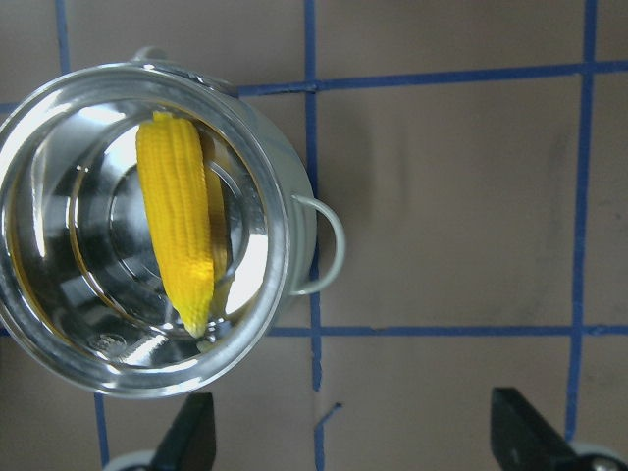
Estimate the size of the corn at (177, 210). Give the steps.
Physical span ~ 18.2 cm
Opposite edges: (162, 113), (197, 337)
Span in pixels = sqrt((197 - 162)**2 + (337 - 113)**2) = 227 px
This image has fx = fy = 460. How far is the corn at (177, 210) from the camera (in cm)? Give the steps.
Depth = focal length * physical span / span in pixels = 460 * 18.2 / 227 = 36.9 cm
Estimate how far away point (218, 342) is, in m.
0.338
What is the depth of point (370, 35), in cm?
40.9
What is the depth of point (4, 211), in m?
0.338
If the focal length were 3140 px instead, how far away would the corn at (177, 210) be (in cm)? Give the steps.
Depth = focal length * physical span / span in pixels = 3140 * 18.2 / 227 = 251.8 cm
